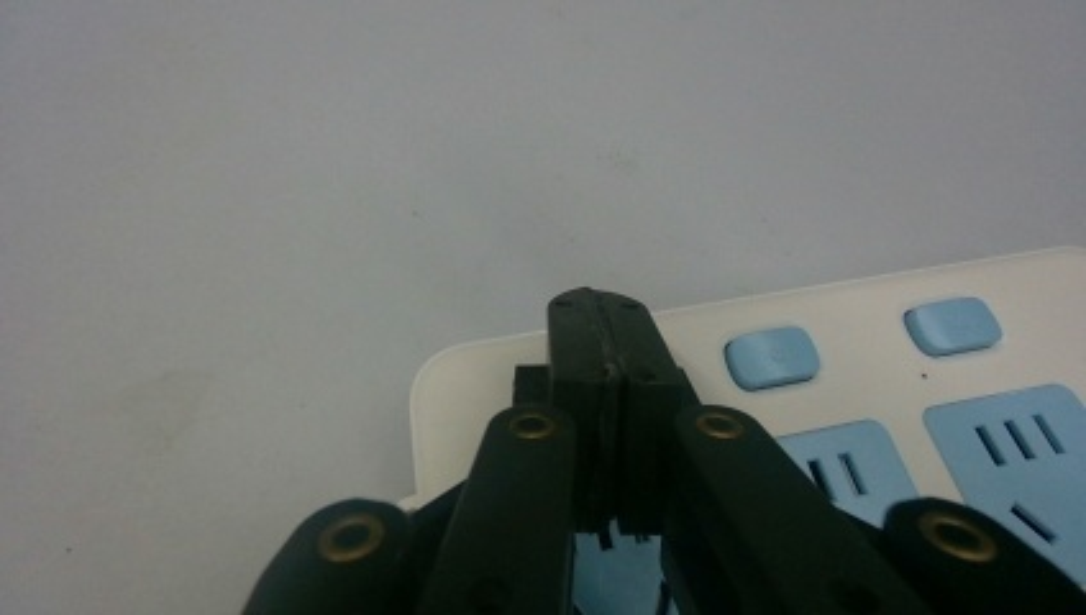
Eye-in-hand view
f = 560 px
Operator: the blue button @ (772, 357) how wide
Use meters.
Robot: 0.011 meters
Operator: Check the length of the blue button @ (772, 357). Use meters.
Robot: 0.019 meters
